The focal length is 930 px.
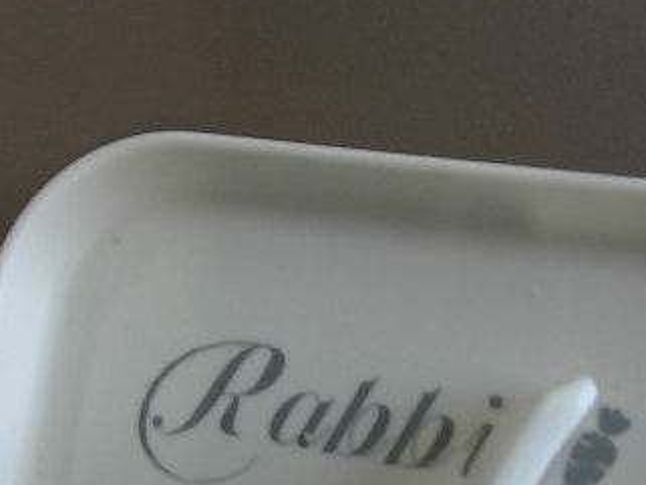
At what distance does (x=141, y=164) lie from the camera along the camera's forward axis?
0.577 ft

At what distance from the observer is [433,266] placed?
0.554ft

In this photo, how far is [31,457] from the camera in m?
0.176

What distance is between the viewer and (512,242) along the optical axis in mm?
166

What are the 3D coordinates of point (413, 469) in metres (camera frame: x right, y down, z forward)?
(0.016, 0.040, 0.163)

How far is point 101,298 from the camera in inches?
7.13

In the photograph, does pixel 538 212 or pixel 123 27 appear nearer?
pixel 538 212

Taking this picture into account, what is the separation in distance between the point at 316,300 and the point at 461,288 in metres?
0.027

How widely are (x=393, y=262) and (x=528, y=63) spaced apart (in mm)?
45

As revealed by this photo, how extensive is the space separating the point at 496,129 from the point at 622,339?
4.5cm

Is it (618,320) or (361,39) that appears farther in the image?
(361,39)

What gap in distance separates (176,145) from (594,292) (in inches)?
3.14

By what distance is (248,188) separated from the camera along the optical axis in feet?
0.575

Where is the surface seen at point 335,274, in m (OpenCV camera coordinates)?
(0.002, 0.006, 0.173)

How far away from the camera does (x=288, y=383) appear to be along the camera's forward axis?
0.561 ft

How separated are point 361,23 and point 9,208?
8.1 centimetres

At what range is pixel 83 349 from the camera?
18.0 centimetres

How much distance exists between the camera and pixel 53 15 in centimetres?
19.9

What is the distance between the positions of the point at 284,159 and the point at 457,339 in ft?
0.147

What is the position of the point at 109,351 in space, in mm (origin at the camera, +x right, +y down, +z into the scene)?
(-41, 21, 179)
